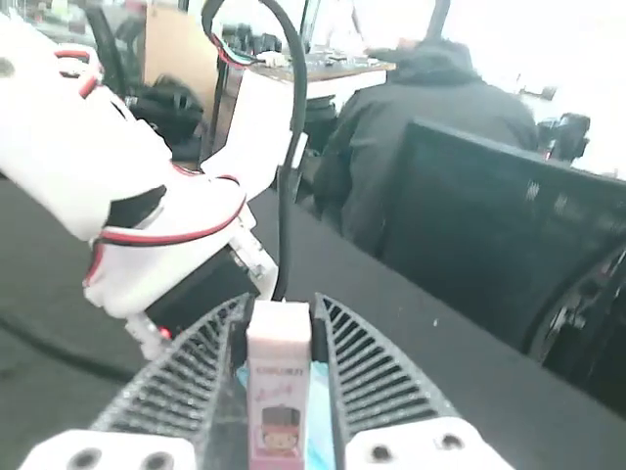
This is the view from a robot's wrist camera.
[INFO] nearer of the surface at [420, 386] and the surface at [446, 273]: the surface at [420, 386]
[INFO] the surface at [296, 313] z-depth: 13 centimetres
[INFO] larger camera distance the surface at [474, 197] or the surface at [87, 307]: the surface at [474, 197]
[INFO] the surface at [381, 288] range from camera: 53 centimetres
